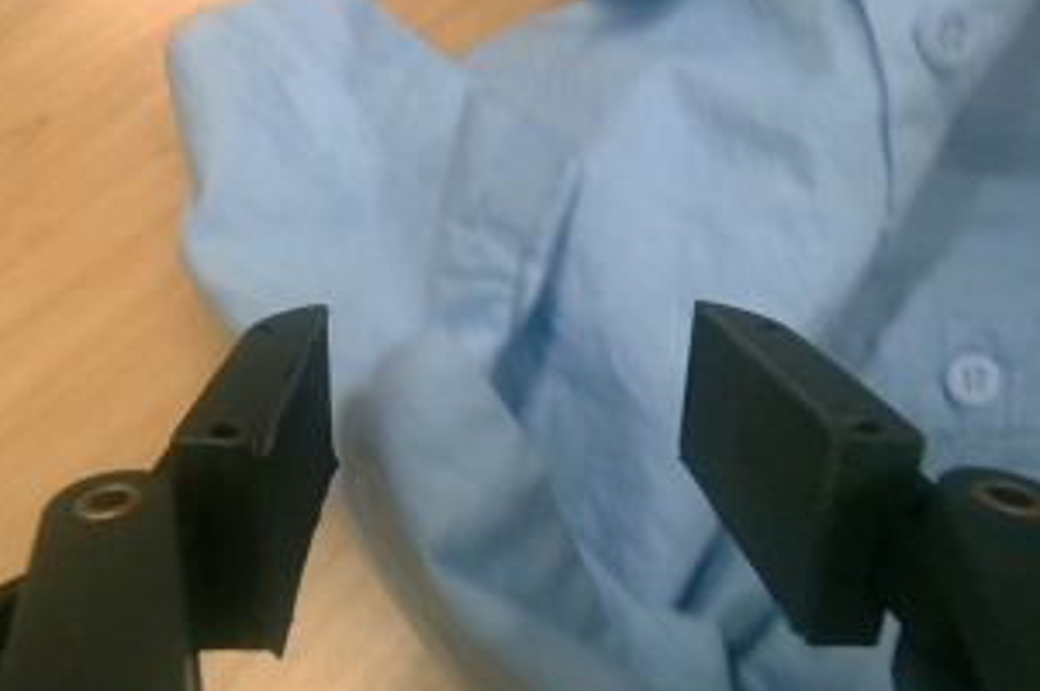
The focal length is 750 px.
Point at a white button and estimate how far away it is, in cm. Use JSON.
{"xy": [948, 32], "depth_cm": 13.9}
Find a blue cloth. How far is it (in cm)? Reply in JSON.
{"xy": [678, 146], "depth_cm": 15.8}
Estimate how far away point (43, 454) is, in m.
0.191
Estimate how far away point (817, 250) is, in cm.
14.0
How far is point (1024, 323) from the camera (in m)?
0.155
